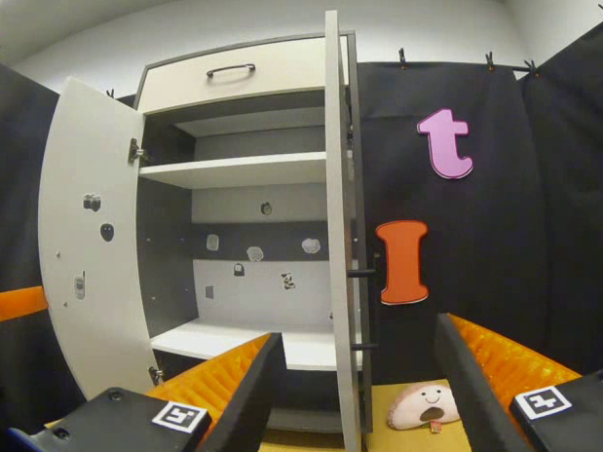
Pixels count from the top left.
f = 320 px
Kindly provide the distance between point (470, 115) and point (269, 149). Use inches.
11.9 in
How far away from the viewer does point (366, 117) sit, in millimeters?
423 mm
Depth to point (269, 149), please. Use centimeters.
37.3 cm
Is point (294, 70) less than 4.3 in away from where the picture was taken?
no
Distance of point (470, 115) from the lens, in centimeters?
39.0 cm
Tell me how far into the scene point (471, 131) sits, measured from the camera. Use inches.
15.3 in
